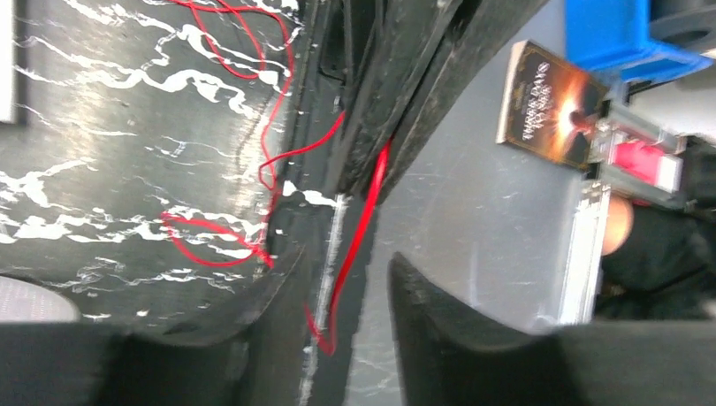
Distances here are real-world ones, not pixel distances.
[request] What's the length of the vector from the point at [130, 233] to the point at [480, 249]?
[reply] 42.7 centimetres
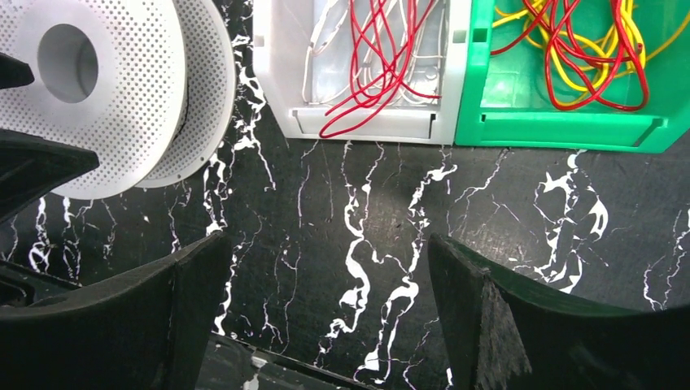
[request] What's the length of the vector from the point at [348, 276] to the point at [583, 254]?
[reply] 18.0 centimetres
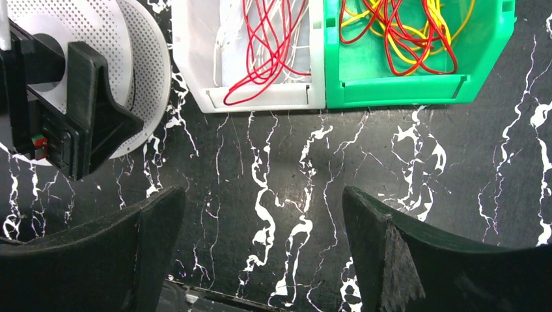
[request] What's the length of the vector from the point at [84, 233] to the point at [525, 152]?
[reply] 33.2 centimetres
